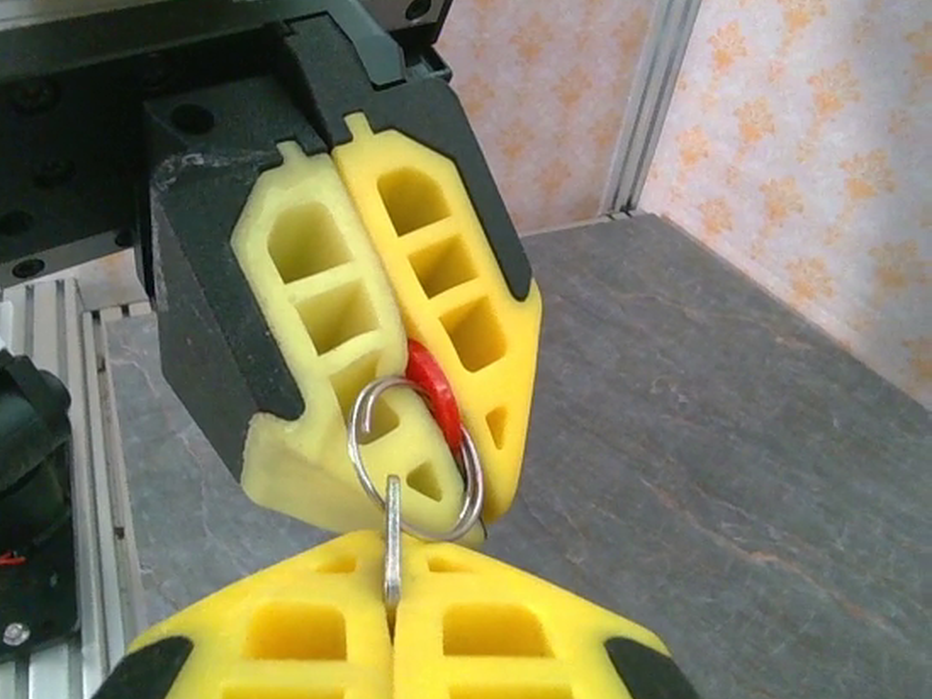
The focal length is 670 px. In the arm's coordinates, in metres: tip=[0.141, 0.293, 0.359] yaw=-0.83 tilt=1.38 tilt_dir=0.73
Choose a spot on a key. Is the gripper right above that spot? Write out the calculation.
Key: pixel (394, 528)
Where the gripper would land: (398, 564)
Offset right in the image ≈ -0.001 m
Offset up in the image ≈ -0.004 m
Image right, in the arm's axes = (cos(yaw), sin(yaw)) = (cos(-0.83), sin(-0.83)) = (0.675, -0.738)
Image up, in the arm's axes = (-sin(yaw), cos(yaw)) = (0.738, 0.675)
Move = offset right × image right + offset up × image up = -0.001 × (0.675, -0.738) + (-0.004) × (0.738, 0.675) = (-0.004, -0.002) m
Target = tip + move = (0.141, 0.293) + (-0.004, -0.002) = (0.137, 0.291) m
Distance to move = √((-0.004)² + (-0.002)²) = 0.004 m
Lined up (within 0.02 m)? 0.004 < 0.02, so yes
